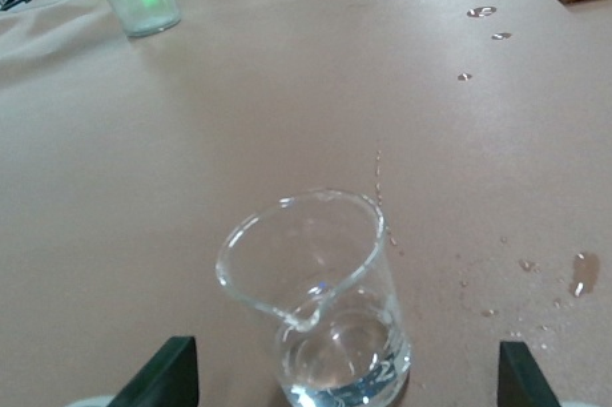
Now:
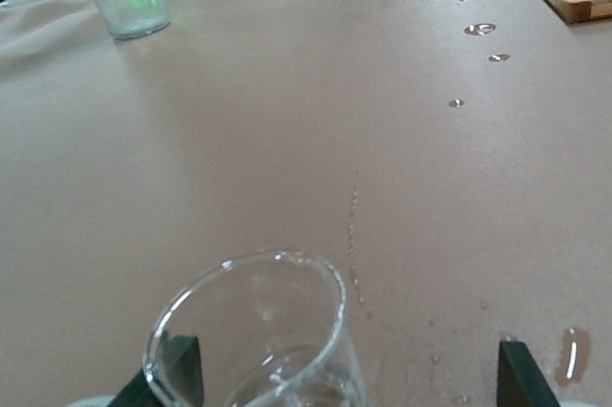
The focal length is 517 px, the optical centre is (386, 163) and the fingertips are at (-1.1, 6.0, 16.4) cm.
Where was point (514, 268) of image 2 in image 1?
[528, 209]
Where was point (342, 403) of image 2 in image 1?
[379, 328]
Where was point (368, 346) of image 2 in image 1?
[403, 276]
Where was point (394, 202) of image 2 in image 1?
[415, 162]
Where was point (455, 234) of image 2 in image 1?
[473, 185]
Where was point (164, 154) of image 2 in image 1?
[192, 136]
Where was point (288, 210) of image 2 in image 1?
[317, 175]
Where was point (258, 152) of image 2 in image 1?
[282, 129]
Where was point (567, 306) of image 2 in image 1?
[577, 236]
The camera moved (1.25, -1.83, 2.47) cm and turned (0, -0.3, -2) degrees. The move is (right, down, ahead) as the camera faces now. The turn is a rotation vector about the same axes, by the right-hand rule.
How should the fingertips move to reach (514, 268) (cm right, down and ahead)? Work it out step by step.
In image 1: (528, 209)
Lens distortion: small
With the camera's turn undone = (528, 209) rotated by (0, 0.3, 2) degrees = (529, 214)
Parallax in y = 214 - 268 = -54 px
Pixels from centre = 214 - 163 = 51 px
Depth = (focal length * move down - pixels from centre * move ahead) / parallax = (517 * (-1.83) - 51 * 2.47) / (-54) = (-946.11 - 125.97) / (-54) = -1072.08 / (-54) = 19.9 cm
Right of the camera = (x - centre x) * depth / focal length = (514 - 386) * 19.9 / 517 = 4.9 cm
Down from the camera = (y - centre y) * depth / focal length = (268 - 163) * 19.9 / 517 = 4.0 cm
Offset = (right, down, depth) - fingertips = (4.9, 4.0, 19.9) - (-1.1, 6.0, 16.4) = (6.0, -2.0, 3.5) cm
Is that point where the fingertips would close? no
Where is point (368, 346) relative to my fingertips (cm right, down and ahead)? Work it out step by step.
In image 1: (403, 276)
Lens distortion: small
With the camera's turn undone = (403, 276) rotated by (0, 0.3, 2) degrees = (402, 277)
Parallax in y = 277 - 346 = -69 px
Pixels from centre = 277 - 163 = 114 px
Depth = (focal length * move down - pixels from centre * move ahead) / parallax = (517 * (-1.83) - 114 * 2.47) / (-69) = (-946.11 - 281.58) / (-69) = -1227.69 / (-69) = 17.8 cm
Right of the camera = (x - centre x) * depth / focal length = (368 - 386) * 17.8 / 517 = -0.6 cm
Down from the camera = (y - centre y) * depth / focal length = (346 - 163) * 17.8 / 517 = 6.3 cm
Offset = (right, down, depth) - fingertips = (-0.6, 6.3, 17.8) - (-1.1, 6.0, 16.4) = (0.5, 0.3, 1.4) cm
Is that point where the fingertips would close? maybe
